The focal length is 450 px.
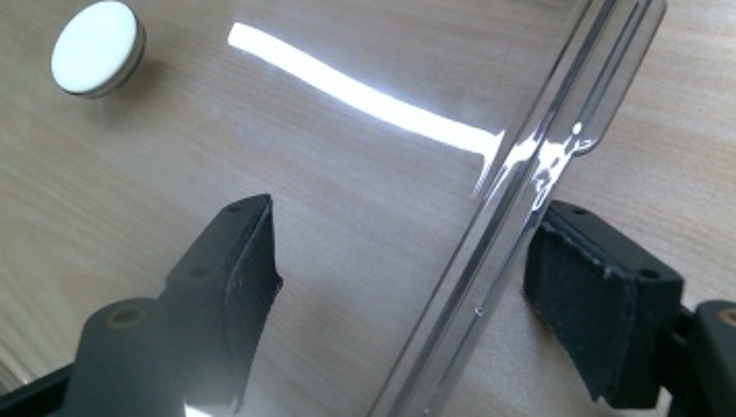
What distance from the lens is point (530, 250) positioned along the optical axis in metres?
0.096

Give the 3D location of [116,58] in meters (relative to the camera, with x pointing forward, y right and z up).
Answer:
(0.147, -0.084, 0.050)

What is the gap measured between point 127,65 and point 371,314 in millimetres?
116

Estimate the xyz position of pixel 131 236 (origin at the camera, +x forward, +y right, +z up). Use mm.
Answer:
(138, -73, -9)

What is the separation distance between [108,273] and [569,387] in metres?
0.129

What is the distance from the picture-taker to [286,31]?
0.158m

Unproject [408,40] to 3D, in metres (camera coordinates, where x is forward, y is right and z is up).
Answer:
(0.145, 0.013, 0.055)

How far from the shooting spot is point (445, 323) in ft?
0.356

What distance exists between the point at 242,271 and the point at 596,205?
3.42 inches

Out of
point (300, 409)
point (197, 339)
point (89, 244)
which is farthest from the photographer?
point (89, 244)

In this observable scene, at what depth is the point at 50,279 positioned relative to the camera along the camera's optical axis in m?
0.138

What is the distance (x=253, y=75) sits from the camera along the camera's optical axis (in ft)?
0.505

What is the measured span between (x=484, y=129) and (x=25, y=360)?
0.146 metres

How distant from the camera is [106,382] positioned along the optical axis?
5.1 cm

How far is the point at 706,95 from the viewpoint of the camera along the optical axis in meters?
0.117

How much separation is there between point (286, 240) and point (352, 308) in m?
0.028

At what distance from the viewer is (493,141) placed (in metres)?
0.125

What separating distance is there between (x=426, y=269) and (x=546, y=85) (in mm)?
64

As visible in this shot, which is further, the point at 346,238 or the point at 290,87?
the point at 290,87

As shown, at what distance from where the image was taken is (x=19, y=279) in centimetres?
14.1

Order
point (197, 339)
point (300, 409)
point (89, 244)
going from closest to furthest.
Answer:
1. point (197, 339)
2. point (300, 409)
3. point (89, 244)

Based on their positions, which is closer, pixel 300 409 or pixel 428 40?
pixel 300 409

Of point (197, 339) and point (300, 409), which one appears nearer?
point (197, 339)
